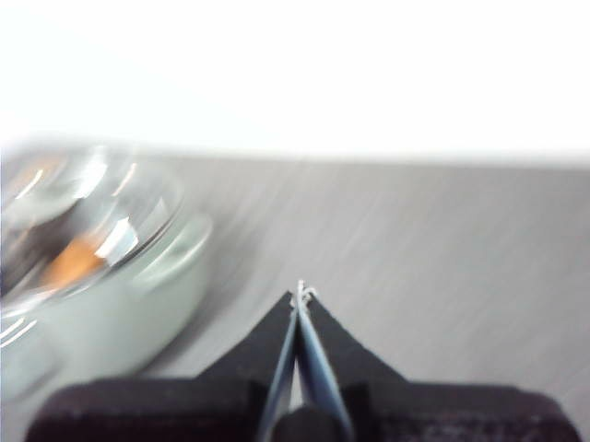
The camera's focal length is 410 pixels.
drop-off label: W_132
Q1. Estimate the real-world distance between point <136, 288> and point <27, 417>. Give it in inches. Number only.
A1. 6.7

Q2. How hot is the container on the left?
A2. I can't tell its temperature from a photo.

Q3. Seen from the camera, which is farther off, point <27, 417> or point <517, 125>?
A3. point <517, 125>

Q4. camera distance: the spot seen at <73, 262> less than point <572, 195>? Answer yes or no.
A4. Yes

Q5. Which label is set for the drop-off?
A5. The drop-off label is W_132.

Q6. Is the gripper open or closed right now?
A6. closed, tips together

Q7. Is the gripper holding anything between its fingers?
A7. No, there's nothing held between the fingers.

